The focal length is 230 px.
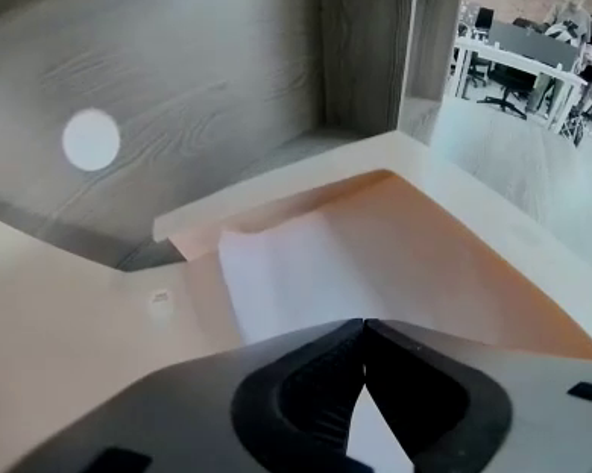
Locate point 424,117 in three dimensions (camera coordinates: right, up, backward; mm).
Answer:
(215, 210, -322)

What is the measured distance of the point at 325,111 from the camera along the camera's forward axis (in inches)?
12.23

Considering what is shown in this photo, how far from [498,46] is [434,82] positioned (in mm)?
2060

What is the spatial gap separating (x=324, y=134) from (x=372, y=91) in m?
0.089

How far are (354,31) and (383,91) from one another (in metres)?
0.086

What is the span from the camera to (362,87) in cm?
24.8

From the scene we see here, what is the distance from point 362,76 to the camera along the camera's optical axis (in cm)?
24.0

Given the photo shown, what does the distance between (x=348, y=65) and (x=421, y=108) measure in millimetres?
195

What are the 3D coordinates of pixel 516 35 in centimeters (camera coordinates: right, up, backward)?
(174.8, 173.5, -89.2)

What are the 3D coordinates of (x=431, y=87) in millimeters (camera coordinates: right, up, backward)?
(264, 311, -353)

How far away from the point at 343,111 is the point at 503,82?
2.656m

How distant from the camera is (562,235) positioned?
15.3 cm

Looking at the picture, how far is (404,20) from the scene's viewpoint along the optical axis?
16.2 centimetres

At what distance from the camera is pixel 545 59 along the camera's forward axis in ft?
2.759

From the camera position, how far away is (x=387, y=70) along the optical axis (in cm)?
21.2

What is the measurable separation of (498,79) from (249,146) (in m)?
2.791

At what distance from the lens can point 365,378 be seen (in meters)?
0.102

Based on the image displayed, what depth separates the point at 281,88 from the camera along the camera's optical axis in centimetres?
25.2
